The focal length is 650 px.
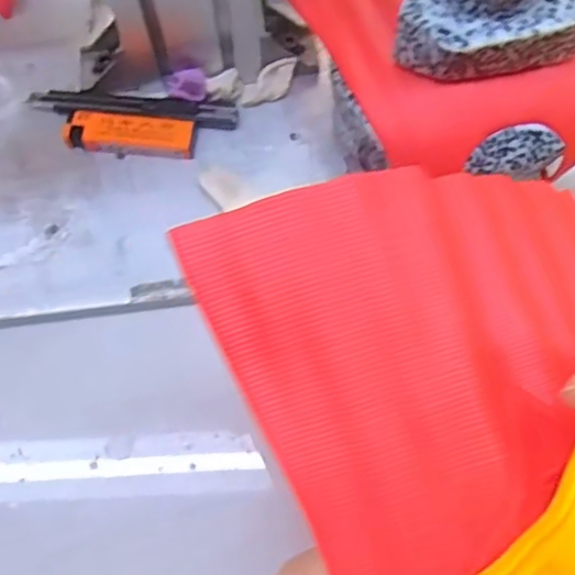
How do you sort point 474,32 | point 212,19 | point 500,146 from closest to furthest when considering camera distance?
point 474,32
point 500,146
point 212,19

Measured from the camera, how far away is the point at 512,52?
29.9 cm

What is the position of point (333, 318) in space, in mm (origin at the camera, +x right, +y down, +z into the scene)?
(13, 9, 189)

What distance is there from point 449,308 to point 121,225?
24.7 centimetres

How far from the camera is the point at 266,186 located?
0.40m

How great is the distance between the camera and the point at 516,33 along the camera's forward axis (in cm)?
29.1

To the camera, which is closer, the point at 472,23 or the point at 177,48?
the point at 472,23

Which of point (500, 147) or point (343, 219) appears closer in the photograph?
point (343, 219)

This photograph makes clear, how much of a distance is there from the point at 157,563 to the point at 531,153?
0.28 metres

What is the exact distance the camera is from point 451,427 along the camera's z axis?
0.620ft

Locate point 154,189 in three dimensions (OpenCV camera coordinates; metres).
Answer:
(-0.082, -0.060, 0.400)

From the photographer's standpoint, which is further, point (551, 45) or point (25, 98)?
point (25, 98)

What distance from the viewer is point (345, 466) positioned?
0.610 feet

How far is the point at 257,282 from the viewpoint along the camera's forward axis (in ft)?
0.61

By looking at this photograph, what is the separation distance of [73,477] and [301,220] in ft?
0.76

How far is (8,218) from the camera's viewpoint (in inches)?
15.56

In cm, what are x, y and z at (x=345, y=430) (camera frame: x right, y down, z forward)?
(1.7, 4.1, 18.7)

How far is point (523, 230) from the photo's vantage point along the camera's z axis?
9.31 inches

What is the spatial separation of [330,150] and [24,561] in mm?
290

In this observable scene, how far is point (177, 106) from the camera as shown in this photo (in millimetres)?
411

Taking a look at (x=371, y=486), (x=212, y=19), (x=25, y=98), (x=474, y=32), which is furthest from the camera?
(x=25, y=98)

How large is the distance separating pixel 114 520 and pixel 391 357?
0.729 ft

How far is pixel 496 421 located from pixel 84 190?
0.30 meters
